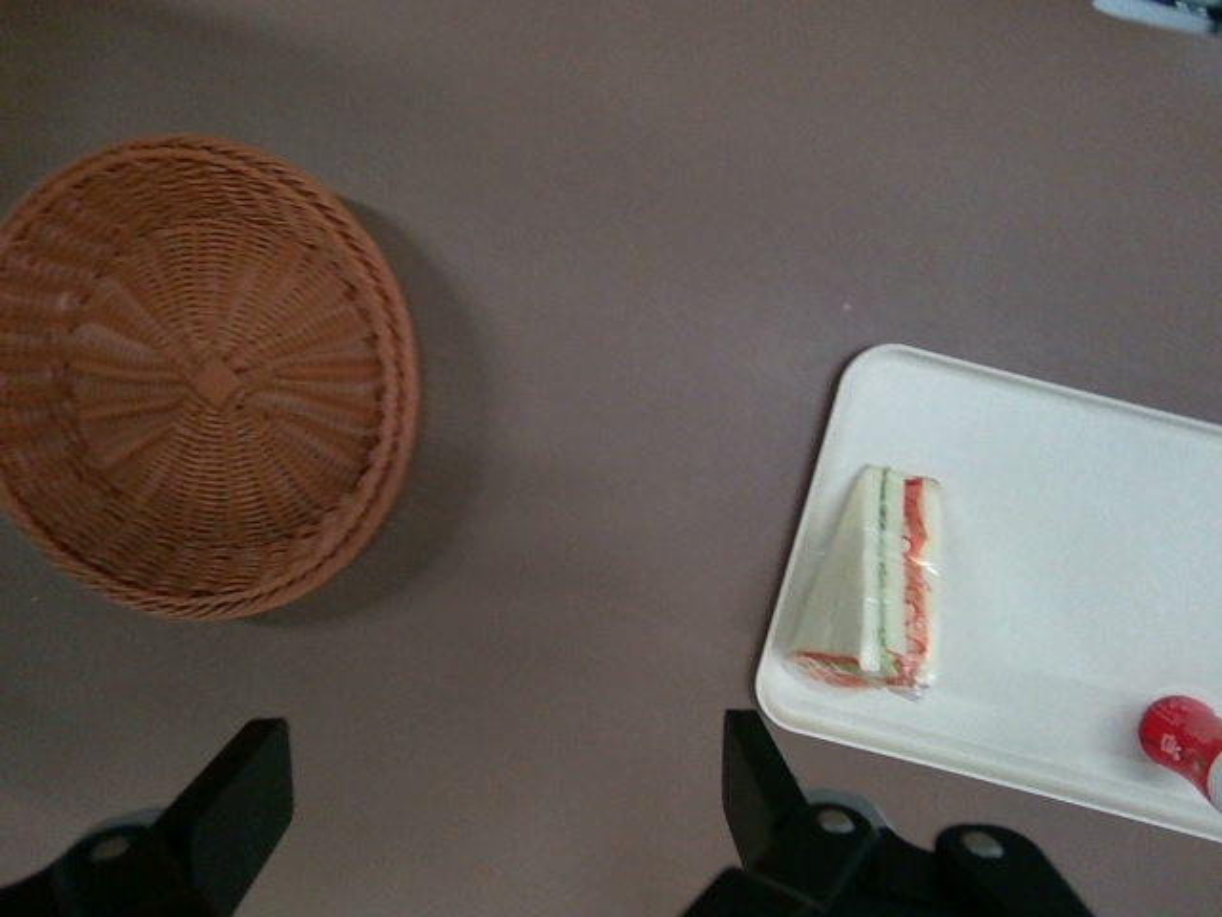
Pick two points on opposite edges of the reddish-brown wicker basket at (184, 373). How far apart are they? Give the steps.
Actual span ≈ 28.9 cm
Edges: (210, 140), (210, 618)
Apparent span = 618 − 140 = 478 px
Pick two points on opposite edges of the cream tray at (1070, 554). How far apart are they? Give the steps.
Actual span ≈ 26.8 cm
Edges: (982, 779), (1083, 393)
Apparent span = √((1083 − 982)² + (779 − 393)²) = 399 px
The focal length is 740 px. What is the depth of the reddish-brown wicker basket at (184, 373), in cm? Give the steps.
Distance from the camera = focal length × actual span ÷ apparent span = 740 × 28.9 ÷ 478 = 44.7 cm
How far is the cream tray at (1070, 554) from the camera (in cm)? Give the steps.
Distance from the camera = focal length × actual span ÷ apparent span = 740 × 26.8 ÷ 399 = 49.7 cm
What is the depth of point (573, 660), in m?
0.511
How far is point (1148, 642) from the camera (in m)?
0.490
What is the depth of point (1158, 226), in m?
0.464
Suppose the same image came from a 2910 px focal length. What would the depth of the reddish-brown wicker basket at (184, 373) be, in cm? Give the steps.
Distance from the camera = focal length × actual span ÷ apparent span = 2910 × 28.9 ÷ 478 = 175.9 cm
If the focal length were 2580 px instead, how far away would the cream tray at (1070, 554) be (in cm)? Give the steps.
Distance from the camera = focal length × actual span ÷ apparent span = 2580 × 26.8 ÷ 399 = 173.3 cm
